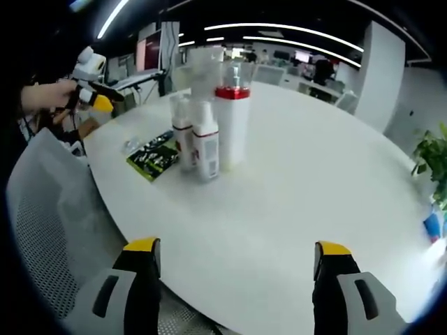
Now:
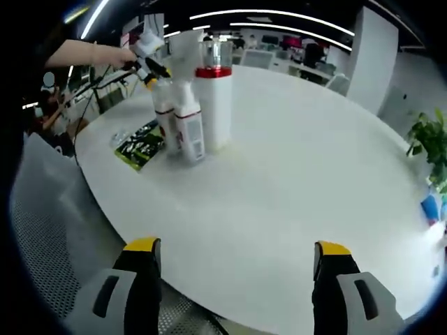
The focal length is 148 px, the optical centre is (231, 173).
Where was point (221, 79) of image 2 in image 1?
[239, 100]
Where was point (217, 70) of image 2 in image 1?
[236, 91]
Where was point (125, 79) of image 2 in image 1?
[139, 86]
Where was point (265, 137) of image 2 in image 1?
[276, 157]
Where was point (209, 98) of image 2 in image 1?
[227, 119]
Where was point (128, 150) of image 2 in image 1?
[141, 159]
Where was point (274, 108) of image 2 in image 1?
[286, 128]
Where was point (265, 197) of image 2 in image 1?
[274, 217]
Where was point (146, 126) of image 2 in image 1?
[160, 137]
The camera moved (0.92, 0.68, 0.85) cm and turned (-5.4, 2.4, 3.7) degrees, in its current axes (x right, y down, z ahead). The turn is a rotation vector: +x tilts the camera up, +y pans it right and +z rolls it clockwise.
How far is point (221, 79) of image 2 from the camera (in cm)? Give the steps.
Same point in image 1: (239, 100)
Lens distortion: too large to triangulate
Estimated depth ≈ 14.5 cm
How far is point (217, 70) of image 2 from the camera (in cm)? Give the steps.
Same point in image 1: (236, 91)
Lens distortion: too large to triangulate
Estimated depth ≈ 13.8 cm
